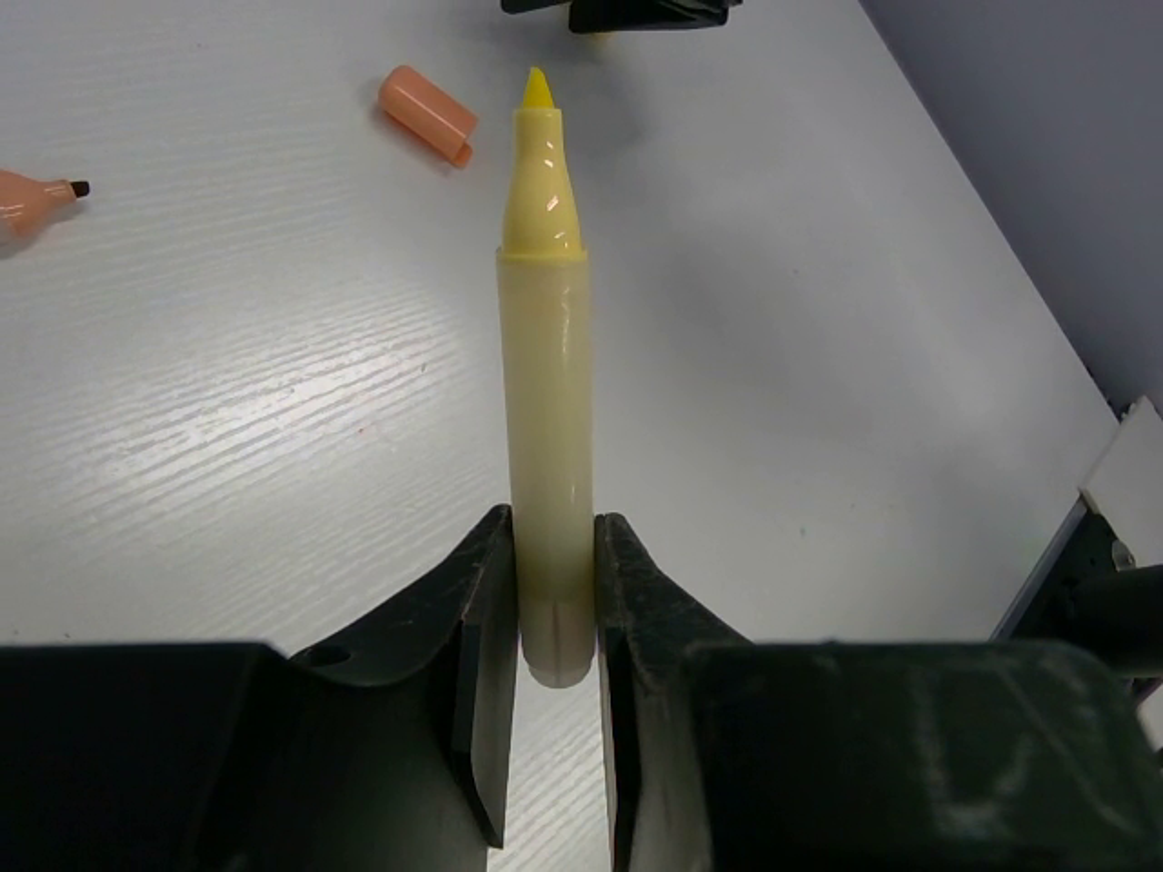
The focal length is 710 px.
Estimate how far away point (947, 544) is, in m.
0.411
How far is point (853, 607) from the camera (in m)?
0.353
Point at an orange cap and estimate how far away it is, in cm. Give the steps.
Pixel: (413, 100)
Opposite edges: (385, 79), (466, 141)
Size in pixels = sqrt((466 - 385)^2 + (141 - 79)^2) = 102 px
Actual size ≈ 4.0 cm
Distance = focal length * actual size / size in pixels = 710 * 4.0 / 102 = 27.8 cm
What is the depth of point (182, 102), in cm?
25.9
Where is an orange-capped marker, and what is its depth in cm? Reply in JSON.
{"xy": [29, 200], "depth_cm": 21.3}
